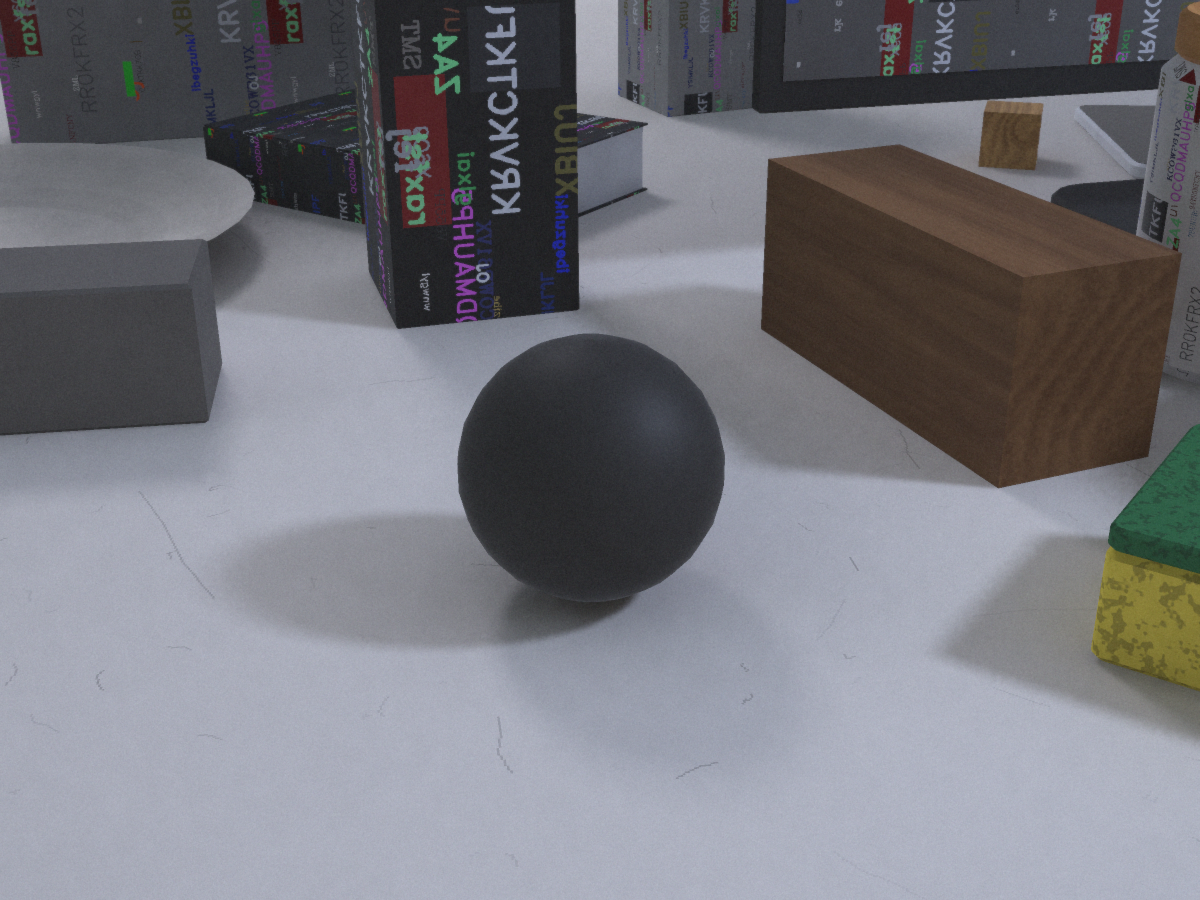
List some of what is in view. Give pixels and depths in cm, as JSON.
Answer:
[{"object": "cube", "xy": [1010, 135], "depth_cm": 76.3}, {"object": "block", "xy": [969, 309], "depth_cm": 43.0}]

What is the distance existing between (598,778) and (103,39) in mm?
643

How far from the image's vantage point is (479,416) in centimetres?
35.3

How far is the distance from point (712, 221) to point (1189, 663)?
0.392 metres

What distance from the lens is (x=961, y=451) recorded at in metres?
0.446

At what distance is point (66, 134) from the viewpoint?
827 mm

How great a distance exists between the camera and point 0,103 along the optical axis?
3.071ft

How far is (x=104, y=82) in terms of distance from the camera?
0.821 metres

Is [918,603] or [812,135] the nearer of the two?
[918,603]

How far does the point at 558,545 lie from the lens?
0.341 m

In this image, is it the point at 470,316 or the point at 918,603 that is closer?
the point at 918,603

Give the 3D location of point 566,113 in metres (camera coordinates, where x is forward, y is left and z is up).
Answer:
(0.541, 0.012, 0.123)

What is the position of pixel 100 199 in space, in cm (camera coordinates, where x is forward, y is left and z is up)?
(69.8, 23.6, 11.9)

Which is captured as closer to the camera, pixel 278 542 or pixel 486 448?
pixel 486 448

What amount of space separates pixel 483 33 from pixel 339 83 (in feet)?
1.171

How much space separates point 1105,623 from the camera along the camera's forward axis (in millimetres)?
342

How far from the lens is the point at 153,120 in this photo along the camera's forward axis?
83.5 centimetres

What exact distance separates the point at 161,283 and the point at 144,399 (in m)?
0.039
